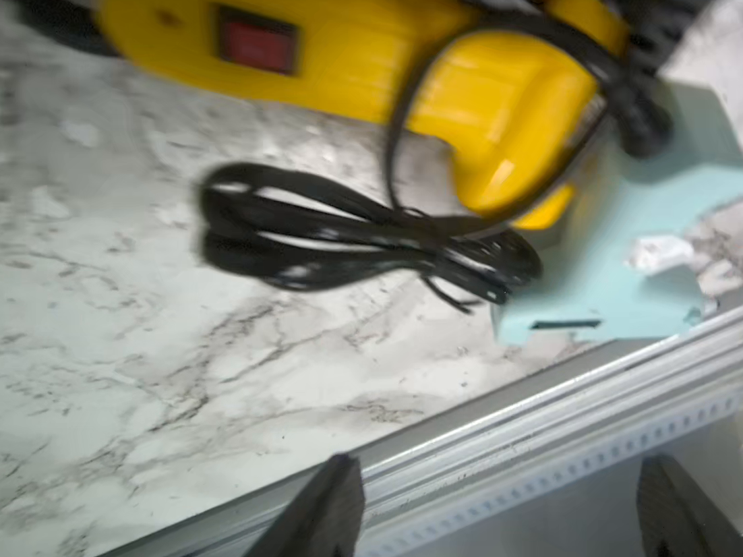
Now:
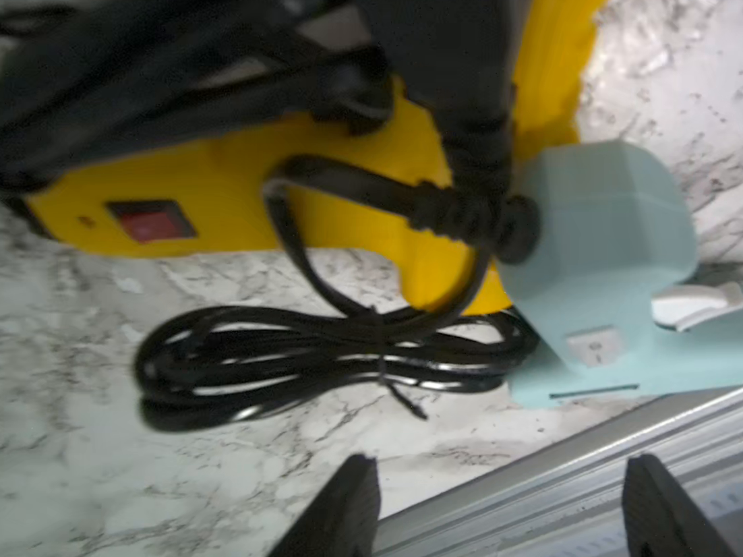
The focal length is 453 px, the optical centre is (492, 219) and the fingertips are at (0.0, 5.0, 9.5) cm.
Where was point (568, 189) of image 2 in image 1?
[690, 107]
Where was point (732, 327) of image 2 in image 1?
[674, 280]
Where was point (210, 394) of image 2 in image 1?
[273, 239]
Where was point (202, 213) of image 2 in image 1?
[321, 51]
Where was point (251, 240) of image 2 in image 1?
[346, 100]
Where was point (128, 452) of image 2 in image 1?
out of view
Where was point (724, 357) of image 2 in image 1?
[667, 304]
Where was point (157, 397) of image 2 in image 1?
[223, 230]
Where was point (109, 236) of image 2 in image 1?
[187, 46]
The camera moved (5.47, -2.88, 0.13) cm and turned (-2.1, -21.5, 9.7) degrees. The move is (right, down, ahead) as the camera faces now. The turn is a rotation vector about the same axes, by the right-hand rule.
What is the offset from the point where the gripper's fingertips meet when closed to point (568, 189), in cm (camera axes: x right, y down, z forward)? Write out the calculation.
In image 1: (690, 107)
Lens distortion: small
Corrected for the turn = (690, 107) rotated by (2.1, 21.5, -9.7) degrees = (917, -5)
Disparity in x = 917 − 568 = 349 px
Pixels from centre = 917 − 492 = 425 px
Depth = (focal length × move right − pixels from centre × move ahead) ÷ disparity = (453 × 5.47 − 425 × 0.13) ÷ 349 = (2477.91 − 55.25) ÷ 349 = 2422.66 ÷ 349 = 6.9 cm
Right of the camera = (x − centre x) × depth ÷ focal length = (568 − 492) × 6.9 ÷ 453 = 1.2 cm
Down from the camera = (y − centre y) × depth ÷ focal length = (189 − 219) × 6.9 ÷ 453 = -0.5 cm
From the fingertips = (right, down, depth) − fingertips = (1.2, -0.5, 6.9) − (0.0, 5.0, 9.5) = (1.2, -5.5, -2.6) cm
Between the fingers? no
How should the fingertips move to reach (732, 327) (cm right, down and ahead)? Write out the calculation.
In image 1: (674, 280)
Lens distortion: small
Corrected for the turn = (674, 280) rotated by (2.1, 21.5, -9.7) degrees = (928, 220)
Disparity in x = 928 − 732 = 196 px
Pixels from centre = 928 − 492 = 436 px
Depth = (focal length × move right − pixels from centre × move ahead) ÷ disparity = (453 × 5.47 − 436 × 0.13) ÷ 196 = (2477.91 − 56.68) ÷ 196 = 2421.23 ÷ 196 = 12.4 cm
Right of the camera ≈ 6.6 cm
Down from the camera ≈ 2.7 cm
From the fingertips = (right, down, depth) − fingertips = (6.6, 2.7, 12.4) − (0.0, 5.0, 9.5) = (6.6, -2.3, 2.9) cm
Between the fingers? no
